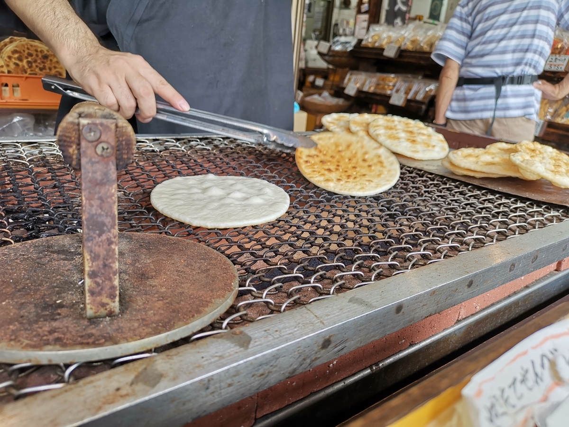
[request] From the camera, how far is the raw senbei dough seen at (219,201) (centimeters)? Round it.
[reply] 50cm
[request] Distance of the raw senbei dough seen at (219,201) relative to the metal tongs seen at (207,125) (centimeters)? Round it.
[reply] 10cm
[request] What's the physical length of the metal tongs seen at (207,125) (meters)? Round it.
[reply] 0.32m
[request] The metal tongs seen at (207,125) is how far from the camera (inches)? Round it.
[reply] 22in
